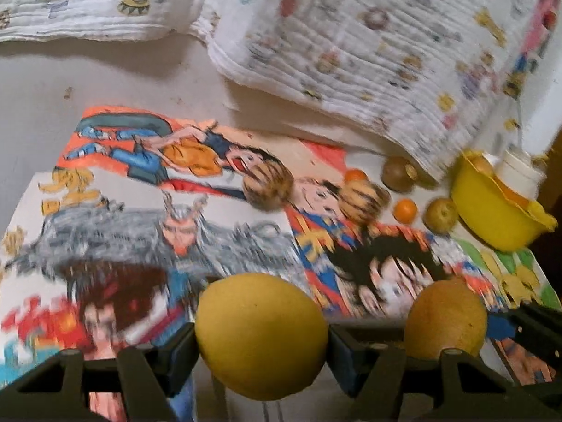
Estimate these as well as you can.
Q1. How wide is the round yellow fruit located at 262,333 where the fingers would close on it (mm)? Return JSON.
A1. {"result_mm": 53}

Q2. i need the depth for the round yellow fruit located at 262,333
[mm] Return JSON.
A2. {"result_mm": 129}

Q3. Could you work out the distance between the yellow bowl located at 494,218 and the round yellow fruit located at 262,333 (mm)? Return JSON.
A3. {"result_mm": 484}

